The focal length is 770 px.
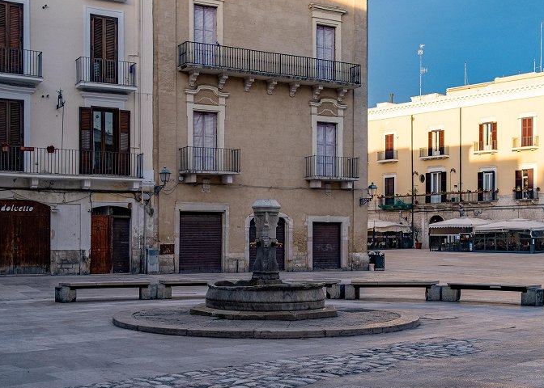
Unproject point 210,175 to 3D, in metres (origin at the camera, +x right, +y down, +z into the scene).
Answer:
(-2.35, -0.72, 29.10)

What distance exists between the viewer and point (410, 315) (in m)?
13.4

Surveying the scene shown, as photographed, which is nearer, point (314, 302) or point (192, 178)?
point (314, 302)

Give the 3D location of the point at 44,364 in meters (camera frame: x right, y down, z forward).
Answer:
(-2.70, 2.02, 9.09)

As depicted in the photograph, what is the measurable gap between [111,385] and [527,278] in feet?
69.0

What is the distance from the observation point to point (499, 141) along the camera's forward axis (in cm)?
5540

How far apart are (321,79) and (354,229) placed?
260 inches

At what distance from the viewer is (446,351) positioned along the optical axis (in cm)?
1001

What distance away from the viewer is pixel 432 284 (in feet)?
57.8

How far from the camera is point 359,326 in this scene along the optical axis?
38.5 feet

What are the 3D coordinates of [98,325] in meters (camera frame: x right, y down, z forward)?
(-2.89, 2.19, 12.74)

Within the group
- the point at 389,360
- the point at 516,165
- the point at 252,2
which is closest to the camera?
the point at 389,360

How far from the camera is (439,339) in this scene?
11.1 m

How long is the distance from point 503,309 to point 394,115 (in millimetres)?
48205

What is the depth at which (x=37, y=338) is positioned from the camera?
1123cm

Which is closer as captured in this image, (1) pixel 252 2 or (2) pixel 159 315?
(2) pixel 159 315

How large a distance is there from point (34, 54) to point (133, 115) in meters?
4.04

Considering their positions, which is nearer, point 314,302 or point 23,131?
point 314,302

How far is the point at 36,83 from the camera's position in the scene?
25911 mm

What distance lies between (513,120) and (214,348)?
48.2m

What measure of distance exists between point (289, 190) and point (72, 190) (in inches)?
354

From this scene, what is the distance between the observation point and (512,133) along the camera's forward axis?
5453 centimetres

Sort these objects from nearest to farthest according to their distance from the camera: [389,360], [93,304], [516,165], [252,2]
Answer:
[389,360] < [93,304] < [252,2] < [516,165]
